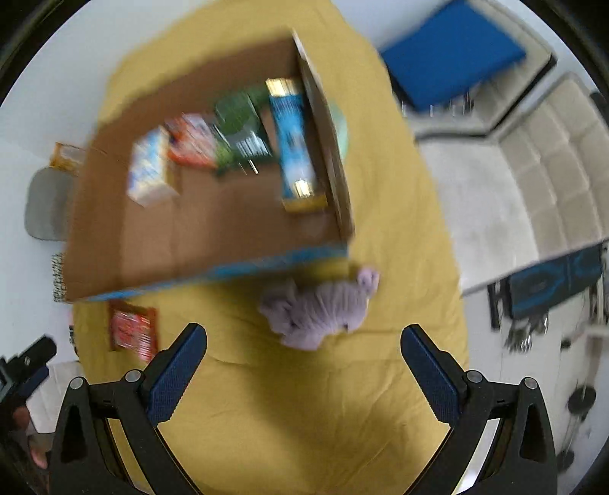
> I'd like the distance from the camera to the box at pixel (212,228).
That's 26cm.
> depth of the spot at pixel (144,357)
Depth: 23cm.
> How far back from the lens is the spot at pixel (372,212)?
It's 24cm away.
